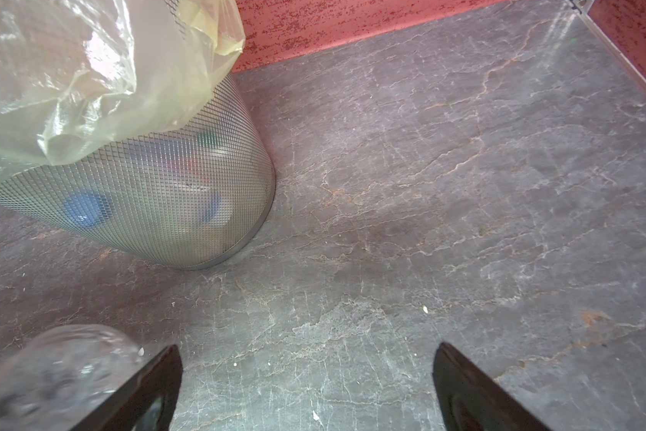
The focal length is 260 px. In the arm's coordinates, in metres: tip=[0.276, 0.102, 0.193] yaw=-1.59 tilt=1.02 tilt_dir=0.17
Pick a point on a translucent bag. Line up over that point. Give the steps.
Translucent bag: pixel (74, 69)
Spot straight below the gripper: (356, 368)
Offset right in the picture: about -0.085 m
Offset up in the picture: about 0.105 m
Picture right, in the arm's axes = (cos(yaw), sin(yaw)) = (cos(-1.59), sin(-1.59)) = (-0.019, -1.000)
Picture up, in the arm's axes = (-sin(yaw), cos(yaw)) = (1.000, -0.019)
Move = offset right * picture right + offset up * picture up = -0.085 * (-0.019, -1.000) + 0.105 * (1.000, -0.019) = (0.107, 0.083) m
Goal = tip + move = (0.276, 0.102) + (0.107, 0.083) = (0.383, 0.185) m
Length of the move = sqrt(0.107^2 + 0.083^2) = 0.135 m
Lined up already (within 0.02 m)? 0.135 >= 0.02, so no
